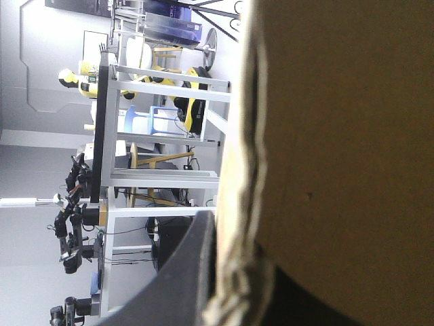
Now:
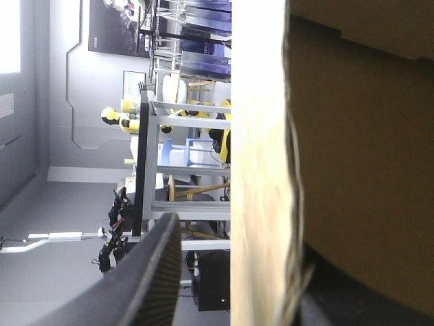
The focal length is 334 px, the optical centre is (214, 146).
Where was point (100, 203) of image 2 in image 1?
[58, 169]
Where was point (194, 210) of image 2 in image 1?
[156, 178]
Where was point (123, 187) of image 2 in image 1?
[81, 154]
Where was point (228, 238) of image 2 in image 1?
[189, 205]
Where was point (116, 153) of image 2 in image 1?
[76, 117]
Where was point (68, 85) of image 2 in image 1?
[21, 43]
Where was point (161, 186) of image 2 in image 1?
[123, 153]
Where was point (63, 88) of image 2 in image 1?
[16, 45]
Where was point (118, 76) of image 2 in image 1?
[77, 36]
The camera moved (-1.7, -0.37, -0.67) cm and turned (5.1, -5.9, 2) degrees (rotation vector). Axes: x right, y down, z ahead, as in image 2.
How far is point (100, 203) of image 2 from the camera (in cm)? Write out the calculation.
Same point in image 1: (58, 169)
Lens distortion: small
Without the rotation = (58, 169) rotated by (-5.1, 5.9, -2) degrees = (98, 202)
Shift in x = 98 - 100 = -2 px, too small to triangulate
Depth ≈ 467.6 cm
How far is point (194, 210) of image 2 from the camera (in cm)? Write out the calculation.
Same point in image 1: (156, 178)
Lens distortion: small
Without the rotation = (156, 178) rotated by (-5.1, 5.9, -2) degrees = (192, 209)
Shift in x = 192 - 194 = -2 px, too small to triangulate
Depth ≈ 196.1 cm
